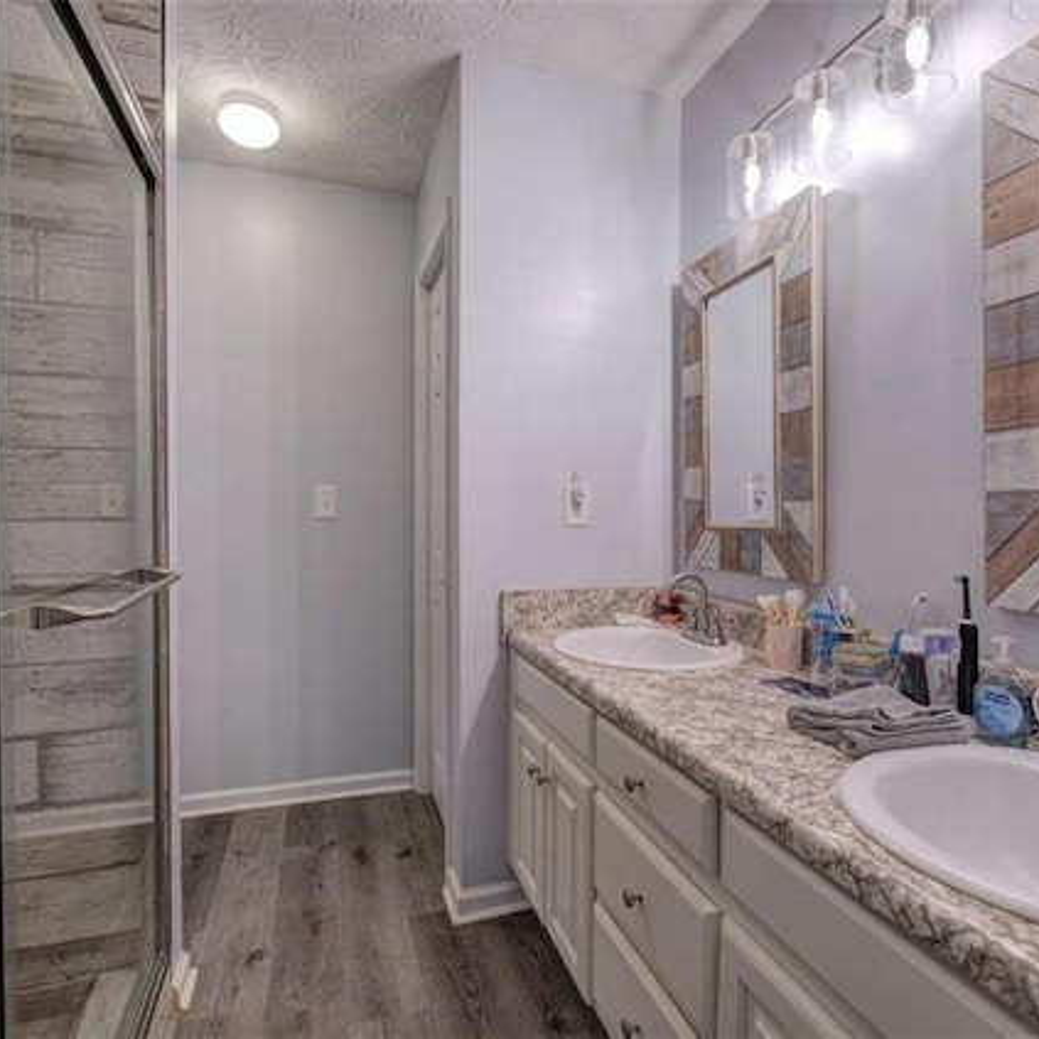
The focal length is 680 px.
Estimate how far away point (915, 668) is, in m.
1.147
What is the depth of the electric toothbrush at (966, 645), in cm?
109.4
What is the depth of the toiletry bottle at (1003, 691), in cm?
98.5
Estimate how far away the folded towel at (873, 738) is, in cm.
94.8
